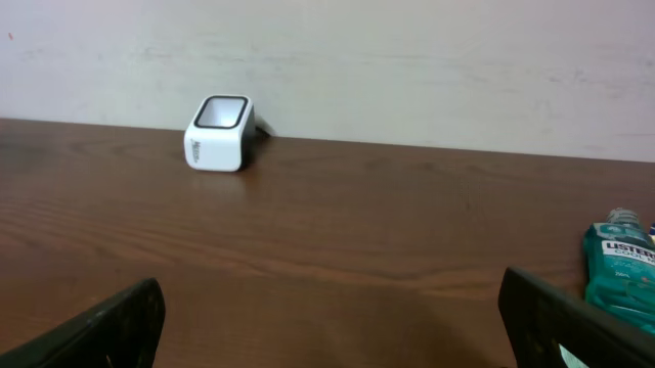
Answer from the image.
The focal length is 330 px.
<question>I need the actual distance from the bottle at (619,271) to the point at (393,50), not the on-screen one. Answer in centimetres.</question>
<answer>38.6 centimetres.</answer>
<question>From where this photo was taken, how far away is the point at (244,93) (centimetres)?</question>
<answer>58.0 centimetres.</answer>
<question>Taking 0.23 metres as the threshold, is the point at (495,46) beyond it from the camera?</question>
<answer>Yes.</answer>
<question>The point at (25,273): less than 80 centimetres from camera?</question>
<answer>Yes.</answer>
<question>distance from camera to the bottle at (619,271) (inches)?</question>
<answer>11.9 inches.</answer>
